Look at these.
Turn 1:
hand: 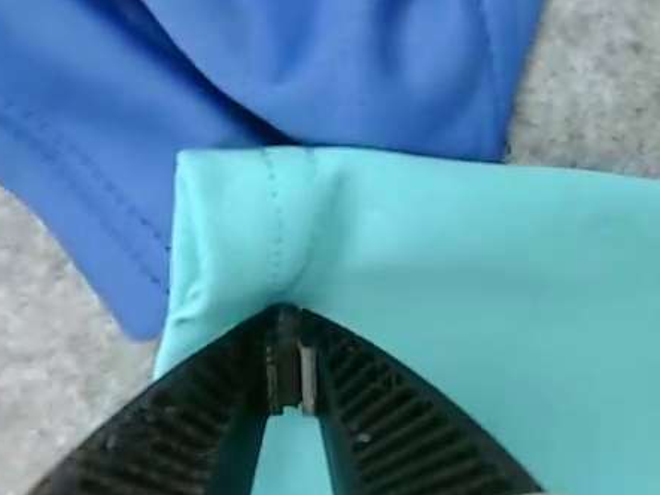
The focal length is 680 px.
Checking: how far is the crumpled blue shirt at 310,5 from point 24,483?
~10.9 cm.
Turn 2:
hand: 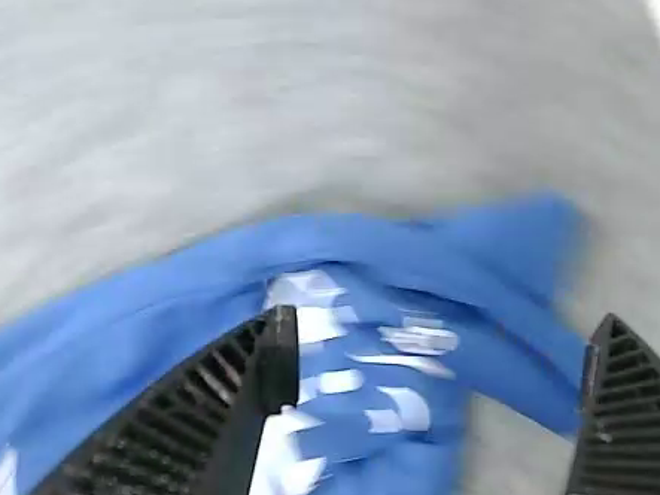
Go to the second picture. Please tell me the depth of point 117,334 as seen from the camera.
~29.9 cm.
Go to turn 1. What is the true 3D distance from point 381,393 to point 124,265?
~4.9 cm.
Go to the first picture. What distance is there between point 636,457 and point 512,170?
~6.6 cm.
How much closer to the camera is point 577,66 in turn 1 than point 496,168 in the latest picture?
19.6 cm.
